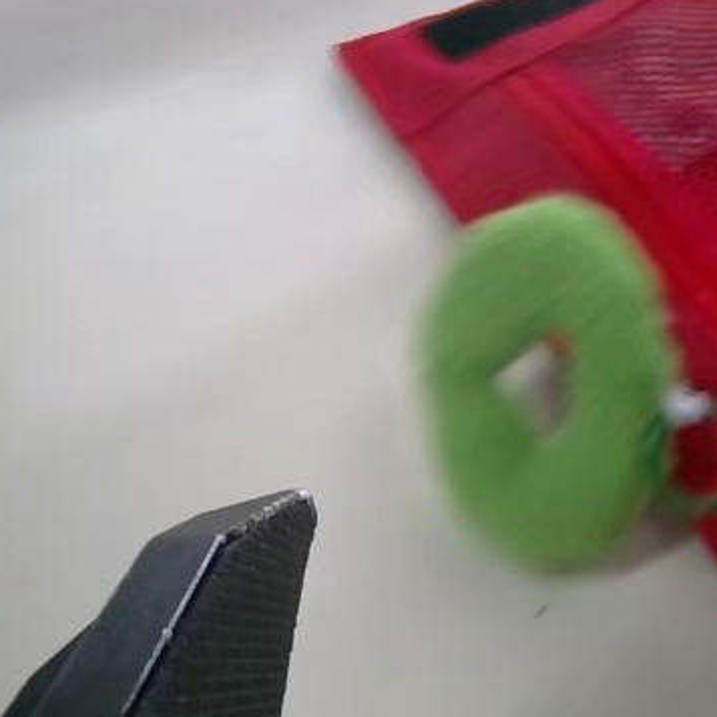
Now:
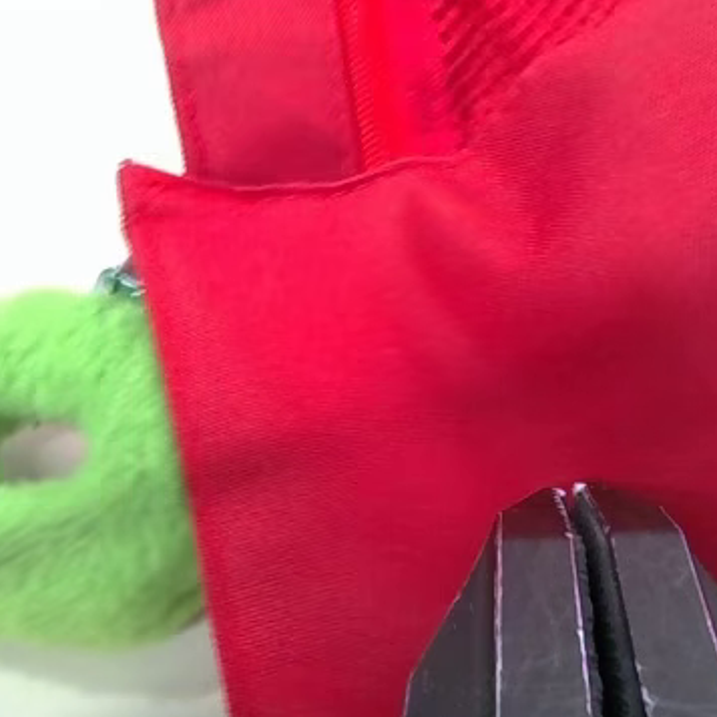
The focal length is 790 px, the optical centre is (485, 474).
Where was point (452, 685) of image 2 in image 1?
on the gripper
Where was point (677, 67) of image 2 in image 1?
out of view
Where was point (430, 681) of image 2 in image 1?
on the gripper
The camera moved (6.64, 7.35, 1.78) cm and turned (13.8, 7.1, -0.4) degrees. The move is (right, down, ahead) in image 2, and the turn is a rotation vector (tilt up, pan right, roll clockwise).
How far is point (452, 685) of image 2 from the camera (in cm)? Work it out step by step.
Match in image 1: it moves with the camera, so can't triangulate
Depth ≈ 6.3 cm
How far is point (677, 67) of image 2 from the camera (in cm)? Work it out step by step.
Match in image 1: out of view, so can't triangulate
Depth ≈ 10.1 cm
